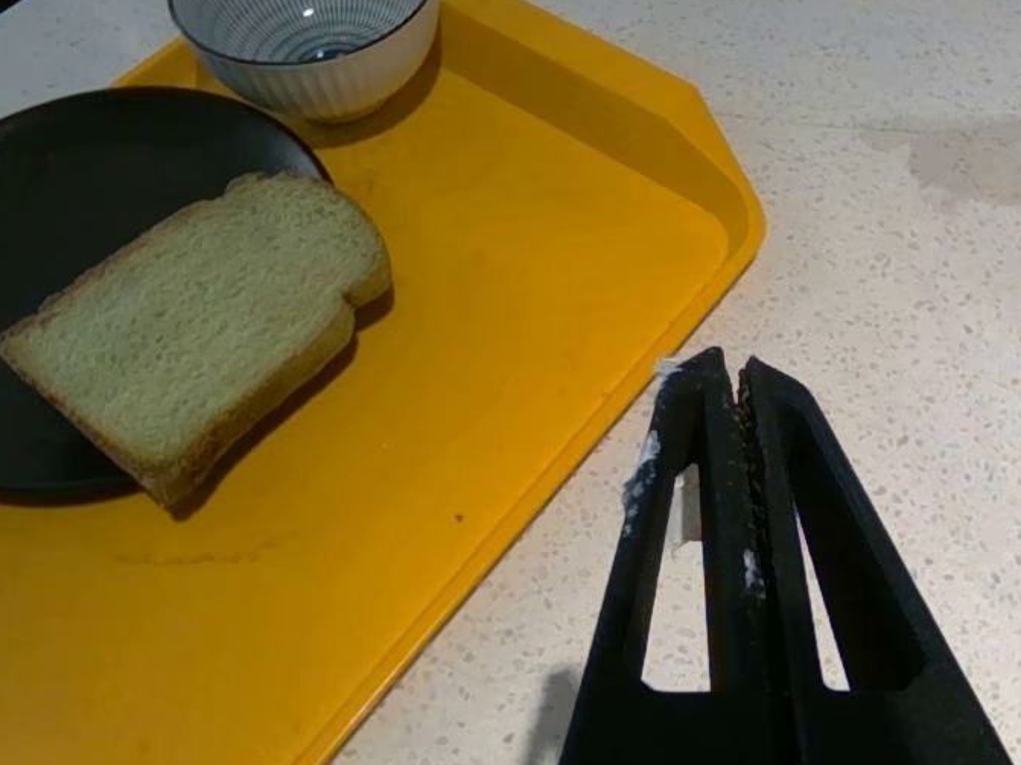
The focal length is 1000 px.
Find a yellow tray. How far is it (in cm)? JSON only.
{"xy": [2, 747], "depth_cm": 33.0}
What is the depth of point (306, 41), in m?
0.476
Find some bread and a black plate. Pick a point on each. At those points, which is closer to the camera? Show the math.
Bread: at (171, 347), depth ~ 36.6 cm
Black plate: at (63, 180), depth ~ 43.6 cm
Comparison: 36.6 < 43.6
Closer: bread
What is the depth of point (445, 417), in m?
0.393
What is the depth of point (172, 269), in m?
0.387
